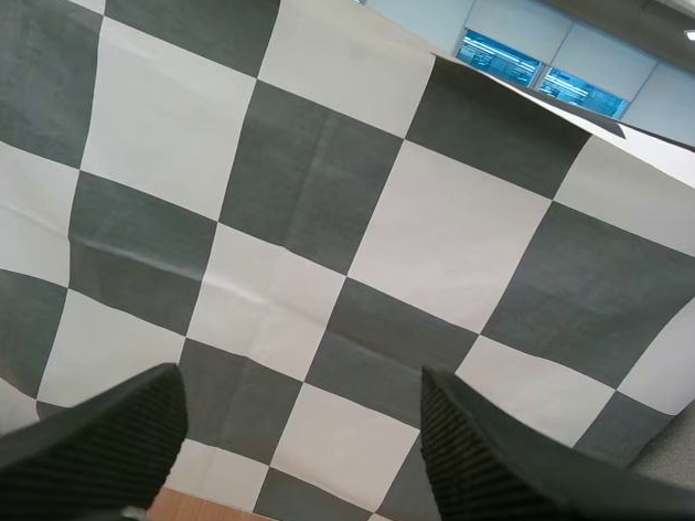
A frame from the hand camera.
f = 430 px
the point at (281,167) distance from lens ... 421 mm
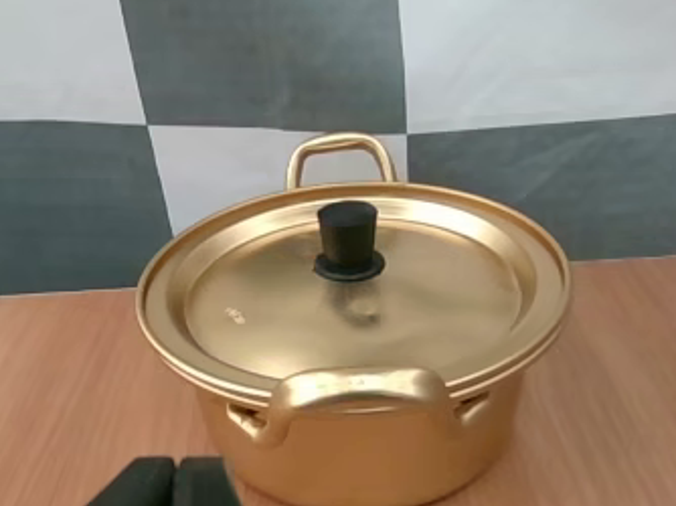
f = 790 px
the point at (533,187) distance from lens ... 457 mm
